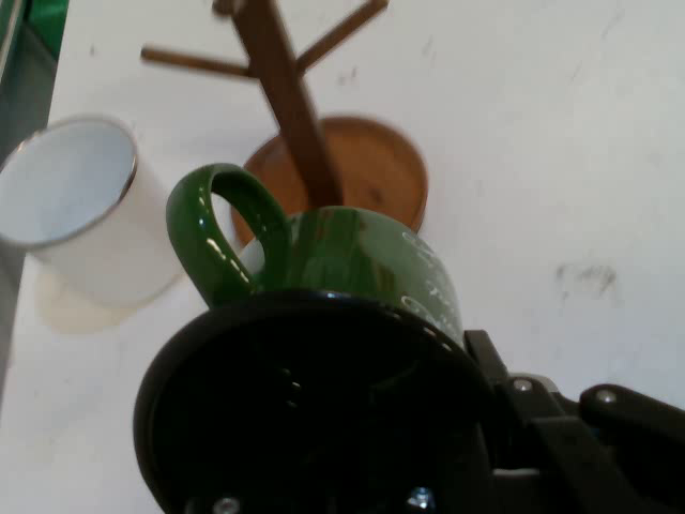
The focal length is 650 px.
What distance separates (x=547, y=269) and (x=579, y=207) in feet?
0.177

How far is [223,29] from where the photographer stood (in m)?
0.645

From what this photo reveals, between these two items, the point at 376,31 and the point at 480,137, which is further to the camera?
the point at 376,31

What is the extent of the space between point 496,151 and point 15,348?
1.266ft

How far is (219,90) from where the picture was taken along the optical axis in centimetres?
59.8

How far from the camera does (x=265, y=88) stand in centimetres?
36.4

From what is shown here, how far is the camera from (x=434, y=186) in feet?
1.577

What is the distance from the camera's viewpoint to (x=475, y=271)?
434 mm

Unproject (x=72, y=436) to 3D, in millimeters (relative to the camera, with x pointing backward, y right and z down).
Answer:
(-437, -181, 120)

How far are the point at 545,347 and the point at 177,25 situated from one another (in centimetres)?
49.4

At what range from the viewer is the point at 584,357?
38.6cm

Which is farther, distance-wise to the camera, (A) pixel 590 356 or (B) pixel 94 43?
(B) pixel 94 43

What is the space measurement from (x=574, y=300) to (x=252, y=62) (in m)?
0.240

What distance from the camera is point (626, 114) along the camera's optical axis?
475 mm

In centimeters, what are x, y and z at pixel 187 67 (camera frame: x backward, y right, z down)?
(-36.1, -8.6, -10.5)

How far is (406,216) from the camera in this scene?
1.503 ft

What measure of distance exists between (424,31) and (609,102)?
17.5cm

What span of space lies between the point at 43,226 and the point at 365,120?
0.801ft

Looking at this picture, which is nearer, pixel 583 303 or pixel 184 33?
pixel 583 303

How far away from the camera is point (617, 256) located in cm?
41.7

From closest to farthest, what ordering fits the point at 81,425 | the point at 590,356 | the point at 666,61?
the point at 590,356
the point at 81,425
the point at 666,61

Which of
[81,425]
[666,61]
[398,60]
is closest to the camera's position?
[81,425]

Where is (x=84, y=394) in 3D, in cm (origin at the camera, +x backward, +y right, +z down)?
(-45.1, -17.9, 9.6)
